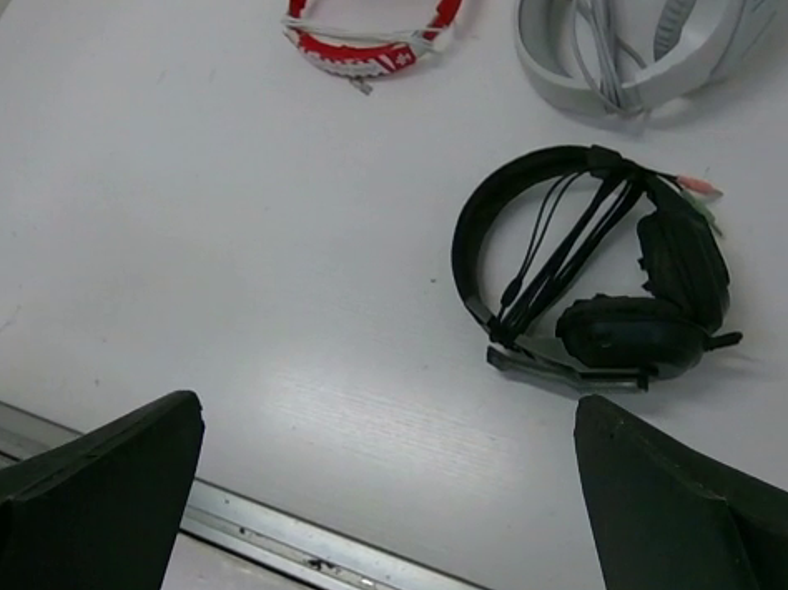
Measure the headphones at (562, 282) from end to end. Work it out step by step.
Actual size ≈ 16.8 cm
Opposite edges: (476, 320), (707, 219)
Size in the image = sqrt((707 - 476)^2 + (320 - 219)^2) = 252 px
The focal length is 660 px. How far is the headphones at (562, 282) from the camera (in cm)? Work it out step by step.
Distance from the camera = focal length * actual size / size in the image = 660 * 16.8 / 252 = 44.0 cm
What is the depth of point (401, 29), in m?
0.628
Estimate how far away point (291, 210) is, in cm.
58.9
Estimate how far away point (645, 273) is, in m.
0.480
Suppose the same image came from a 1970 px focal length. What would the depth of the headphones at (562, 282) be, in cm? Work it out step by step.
Distance from the camera = focal length * actual size / size in the image = 1970 * 16.8 / 252 = 131.3 cm
